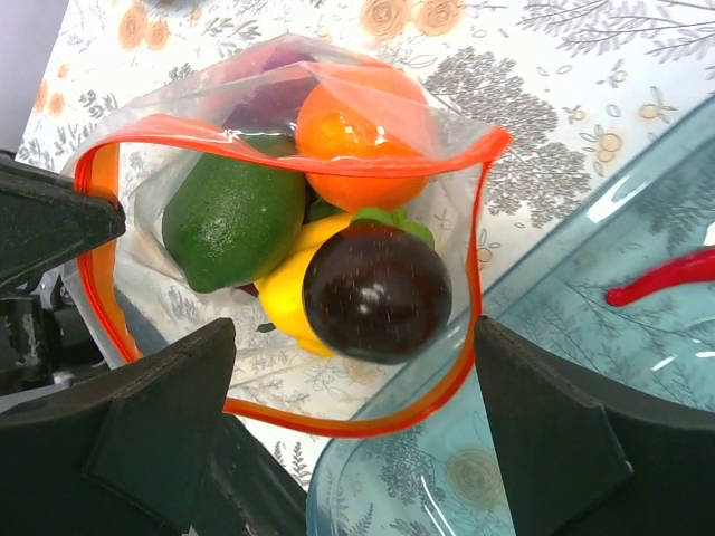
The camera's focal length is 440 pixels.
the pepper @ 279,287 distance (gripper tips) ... 0.082 m
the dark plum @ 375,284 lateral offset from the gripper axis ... right by 0.008 m
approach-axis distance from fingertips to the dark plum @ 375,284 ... 0.026 m
